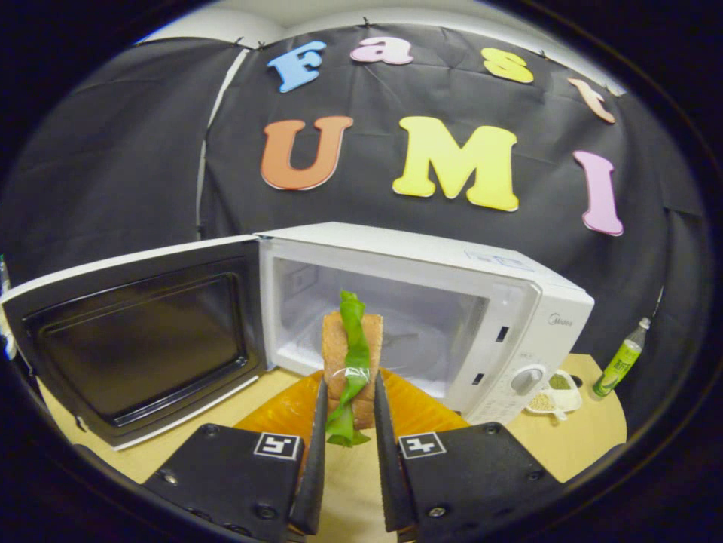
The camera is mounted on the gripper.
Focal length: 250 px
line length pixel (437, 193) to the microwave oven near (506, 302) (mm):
443
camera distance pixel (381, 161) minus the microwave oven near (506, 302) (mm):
361
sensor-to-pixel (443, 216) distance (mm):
593
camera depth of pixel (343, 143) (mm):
598
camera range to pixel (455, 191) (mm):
571
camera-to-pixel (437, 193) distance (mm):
587
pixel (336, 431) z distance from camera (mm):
104
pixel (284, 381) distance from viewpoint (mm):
358
